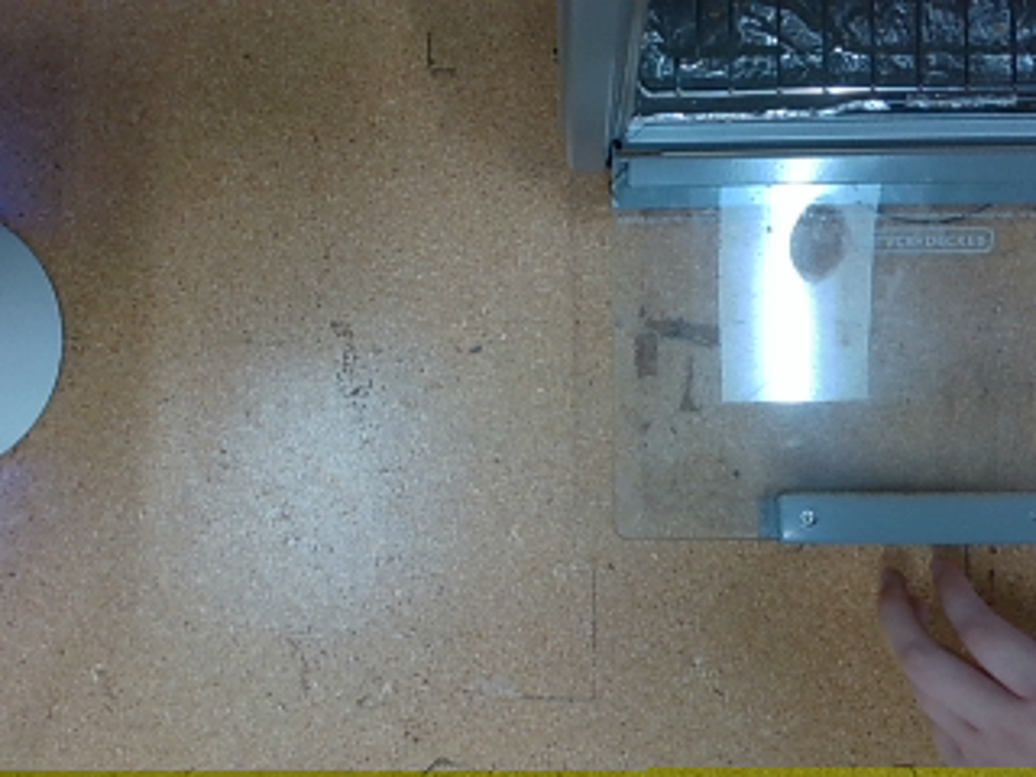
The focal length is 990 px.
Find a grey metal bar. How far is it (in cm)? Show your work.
Location: (801, 519)
Opposite edges: (898, 493), (898, 542)
Span in pixels = 542 − 493 = 49 px
True span ≈ 2.2 cm
Depth = focal length × true span / span in pixels = 990 × 2.2 / 49 = 44.4 cm
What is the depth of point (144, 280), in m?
0.522
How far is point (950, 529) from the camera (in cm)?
44.9
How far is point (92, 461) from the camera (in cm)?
52.2
